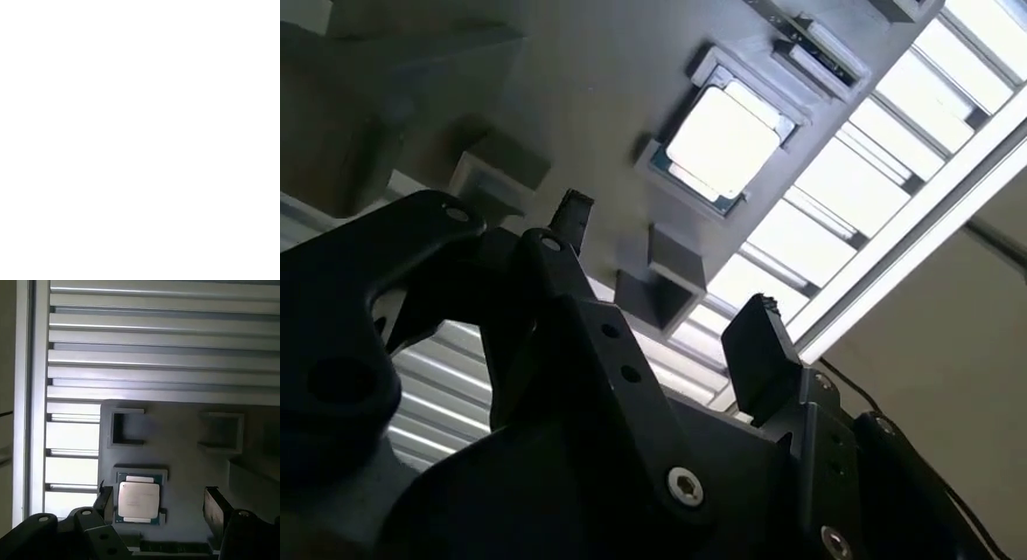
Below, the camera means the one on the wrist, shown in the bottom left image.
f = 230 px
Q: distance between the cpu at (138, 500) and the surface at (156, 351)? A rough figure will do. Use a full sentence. The distance from the cpu at (138, 500) to the surface at (156, 351) is 16 centimetres.
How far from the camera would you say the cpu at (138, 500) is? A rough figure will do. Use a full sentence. From where the picture was taken, the cpu at (138, 500) is about 24 centimetres away.
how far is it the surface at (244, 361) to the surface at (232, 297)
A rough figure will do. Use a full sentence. The surface at (244, 361) and the surface at (232, 297) are 7 centimetres apart.
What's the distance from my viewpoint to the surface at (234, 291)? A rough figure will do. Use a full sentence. The surface at (234, 291) appears at a camera distance of 25 centimetres.
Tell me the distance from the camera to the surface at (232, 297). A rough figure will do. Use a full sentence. The distance from the camera to the surface at (232, 297) comes out to 25 centimetres.
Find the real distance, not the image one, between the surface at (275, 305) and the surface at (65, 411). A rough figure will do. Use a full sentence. distance from the surface at (275, 305) to the surface at (65, 411) is roughly 26 centimetres
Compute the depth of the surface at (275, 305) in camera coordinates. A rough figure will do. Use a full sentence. From the viewpoint of this photo, the surface at (275, 305) is 25 centimetres away.
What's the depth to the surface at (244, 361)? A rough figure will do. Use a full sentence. The surface at (244, 361) has a depth from the camera of 26 centimetres.
